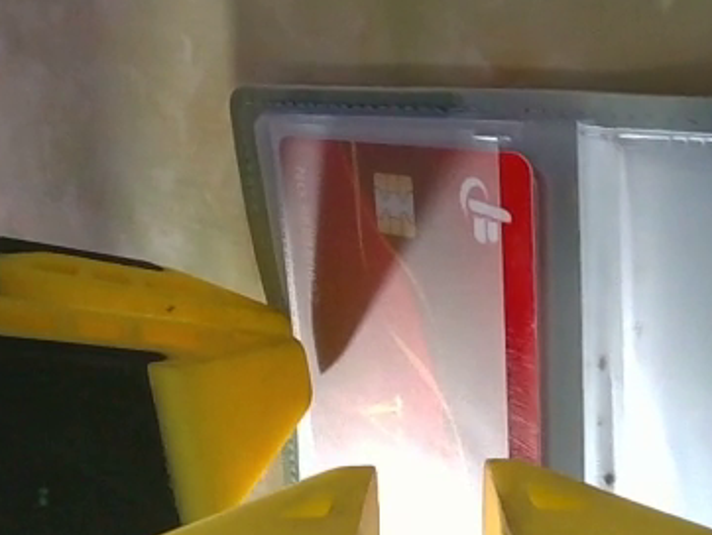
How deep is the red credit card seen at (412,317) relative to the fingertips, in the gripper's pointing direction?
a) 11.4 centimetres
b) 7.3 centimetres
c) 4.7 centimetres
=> c
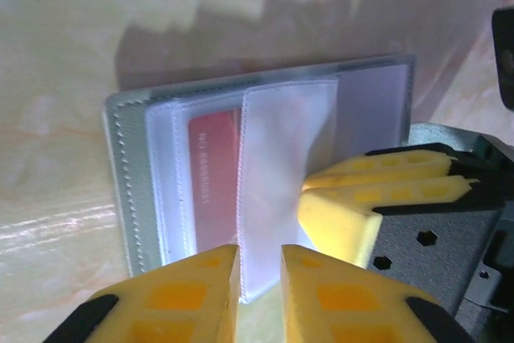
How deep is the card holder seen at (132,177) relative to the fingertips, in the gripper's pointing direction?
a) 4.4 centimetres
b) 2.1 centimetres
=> b
